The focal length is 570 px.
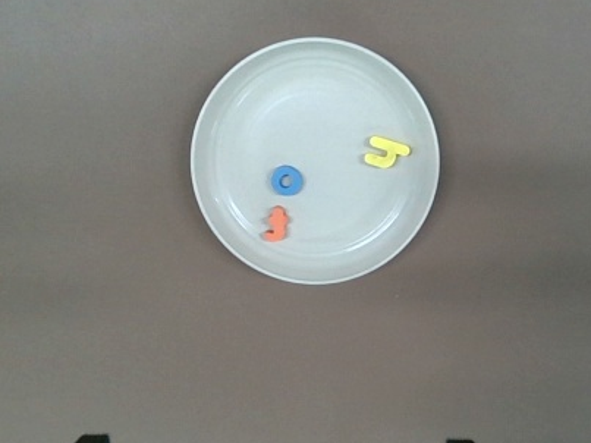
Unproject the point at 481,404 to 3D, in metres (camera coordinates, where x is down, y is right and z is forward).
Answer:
(0.176, 0.180, 0.533)

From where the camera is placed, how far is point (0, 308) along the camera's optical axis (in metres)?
0.53

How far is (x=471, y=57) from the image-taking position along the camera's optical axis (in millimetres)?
448

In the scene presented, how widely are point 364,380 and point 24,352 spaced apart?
32.6 cm

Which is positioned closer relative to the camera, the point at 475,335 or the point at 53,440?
the point at 475,335

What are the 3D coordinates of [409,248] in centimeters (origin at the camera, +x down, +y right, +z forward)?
(2.4, 10.0, 49.3)

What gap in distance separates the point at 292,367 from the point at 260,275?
9.8 cm

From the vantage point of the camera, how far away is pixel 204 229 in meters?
0.50

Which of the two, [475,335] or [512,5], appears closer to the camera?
[512,5]

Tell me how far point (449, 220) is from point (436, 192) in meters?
0.04

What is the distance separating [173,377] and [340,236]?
0.21m

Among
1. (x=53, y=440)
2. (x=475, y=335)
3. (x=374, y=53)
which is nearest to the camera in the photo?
(x=374, y=53)

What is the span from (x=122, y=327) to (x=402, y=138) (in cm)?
30.7

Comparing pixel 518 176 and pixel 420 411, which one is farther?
pixel 420 411

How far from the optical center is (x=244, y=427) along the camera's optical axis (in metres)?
0.56

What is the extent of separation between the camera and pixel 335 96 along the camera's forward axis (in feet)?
1.49

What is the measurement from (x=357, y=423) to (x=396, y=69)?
334mm

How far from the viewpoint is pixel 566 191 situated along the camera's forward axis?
47.1 cm

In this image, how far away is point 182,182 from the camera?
0.49m

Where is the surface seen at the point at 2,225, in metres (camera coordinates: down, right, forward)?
(0.004, -0.258, 0.510)

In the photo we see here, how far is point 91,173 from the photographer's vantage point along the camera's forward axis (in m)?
0.49

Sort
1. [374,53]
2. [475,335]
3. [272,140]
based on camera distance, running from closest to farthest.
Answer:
[374,53]
[272,140]
[475,335]

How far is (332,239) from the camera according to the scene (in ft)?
1.61
